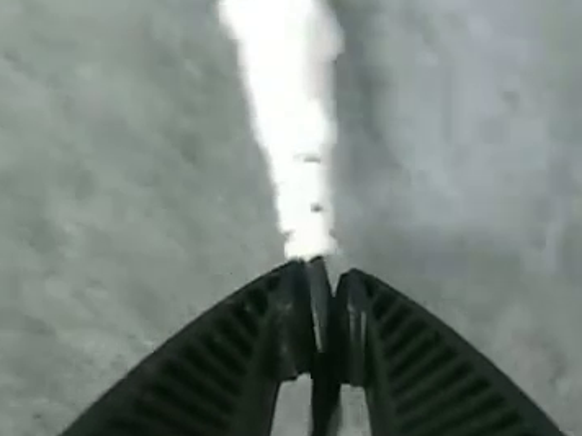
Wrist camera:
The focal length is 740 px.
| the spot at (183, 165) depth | 14 cm |
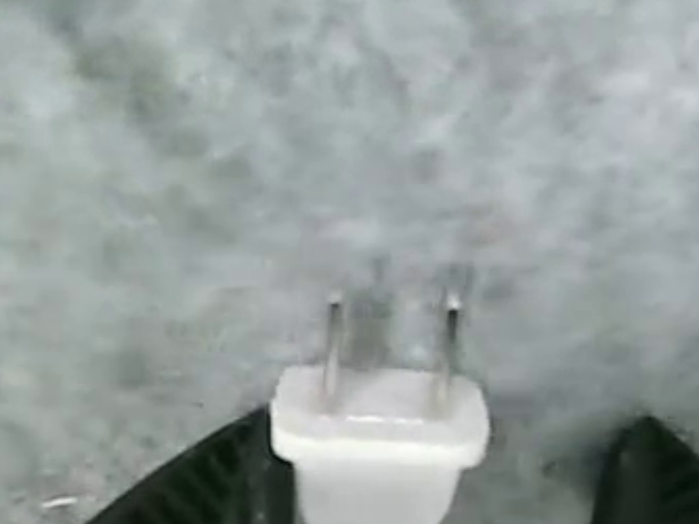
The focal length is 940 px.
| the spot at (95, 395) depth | 11 cm |
